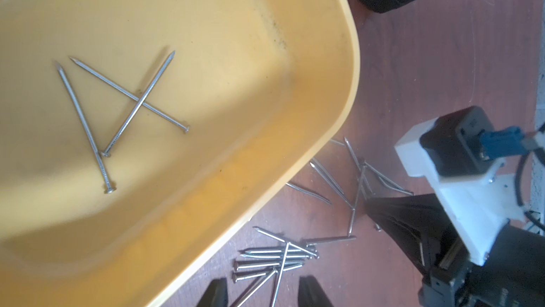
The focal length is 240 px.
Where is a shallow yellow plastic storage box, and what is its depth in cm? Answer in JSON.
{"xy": [57, 261], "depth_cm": 14.3}
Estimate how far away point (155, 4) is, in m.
0.153
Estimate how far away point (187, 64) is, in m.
0.165
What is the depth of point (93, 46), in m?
0.141
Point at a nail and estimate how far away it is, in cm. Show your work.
Location: (139, 103)
Edges: (104, 156), (174, 54)
Span in pixels = sqrt((174 - 104)^2 + (156 - 54)^2) = 124 px
Physical span: about 7.6 cm
Distance = focal length * physical span / span in pixels = 240 * 7.6 / 124 = 14.7 cm
